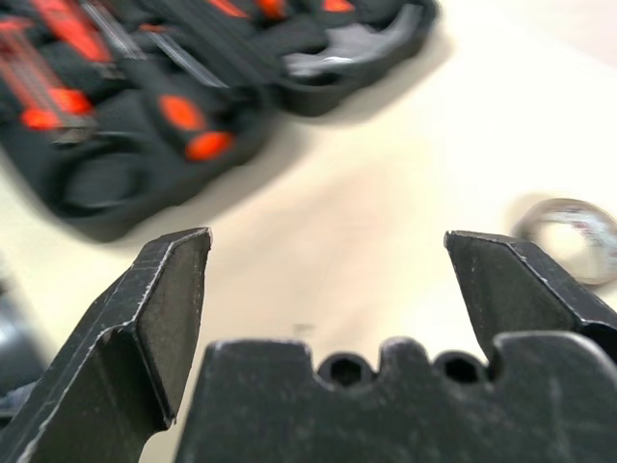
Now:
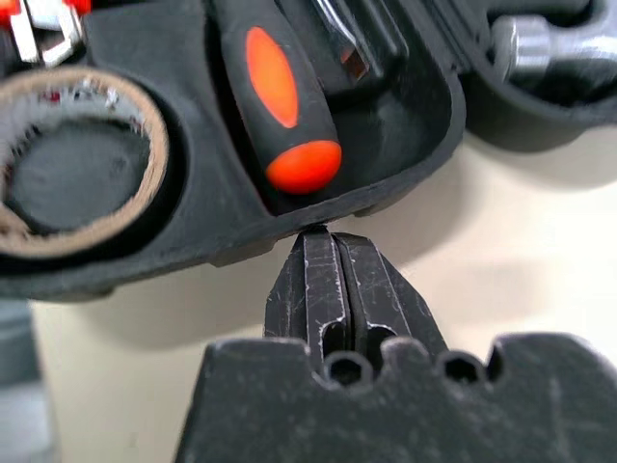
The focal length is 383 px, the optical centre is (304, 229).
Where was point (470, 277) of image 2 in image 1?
[313, 259]
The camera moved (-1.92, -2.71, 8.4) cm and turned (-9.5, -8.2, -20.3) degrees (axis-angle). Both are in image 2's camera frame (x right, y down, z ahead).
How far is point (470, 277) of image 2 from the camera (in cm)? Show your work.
In image 1: (313, 259)
Lens distortion: small
Corrected for the turn = (313, 259) rotated by (9.5, 8.2, 20.3) degrees = (367, 208)
Shift in x = 367 - 470 = -103 px
Pixels from centre = 367 - 304 = 63 px
Depth = (focal length * move right - pixels from centre * move ahead) / shift = (383 * (-1.92) - 63 * 8.4) / (-103) = (-735.36 - 529.2) / (-103) = -1264.56 / (-103) = 12.3 cm
